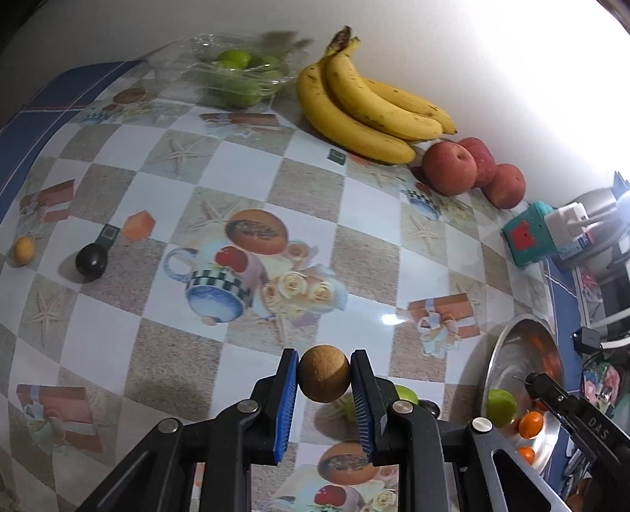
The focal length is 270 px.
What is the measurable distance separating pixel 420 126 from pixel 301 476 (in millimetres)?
360

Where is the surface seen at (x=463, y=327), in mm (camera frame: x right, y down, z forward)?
(154, 71, 238)

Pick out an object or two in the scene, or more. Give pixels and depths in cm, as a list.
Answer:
- round brown fruit (323, 373): 10.3 cm
- patterned tablecloth (248, 190): 22.8 cm

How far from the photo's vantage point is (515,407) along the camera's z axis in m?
0.18

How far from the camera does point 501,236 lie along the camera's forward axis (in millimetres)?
335

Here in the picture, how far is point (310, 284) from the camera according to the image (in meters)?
0.21

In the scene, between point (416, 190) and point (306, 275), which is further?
point (416, 190)

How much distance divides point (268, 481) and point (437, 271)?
24.6cm

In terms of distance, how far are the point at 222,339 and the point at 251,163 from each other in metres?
0.16

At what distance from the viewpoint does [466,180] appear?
28.2cm

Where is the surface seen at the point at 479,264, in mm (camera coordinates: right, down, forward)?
(203, 5, 284)

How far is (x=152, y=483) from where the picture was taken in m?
0.04

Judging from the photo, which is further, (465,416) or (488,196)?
(488,196)

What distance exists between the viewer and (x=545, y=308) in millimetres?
312

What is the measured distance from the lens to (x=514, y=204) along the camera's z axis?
341mm

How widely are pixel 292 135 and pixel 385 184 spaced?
0.385ft

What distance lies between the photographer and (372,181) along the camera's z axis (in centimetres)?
27.7

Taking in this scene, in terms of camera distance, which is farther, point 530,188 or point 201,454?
point 530,188
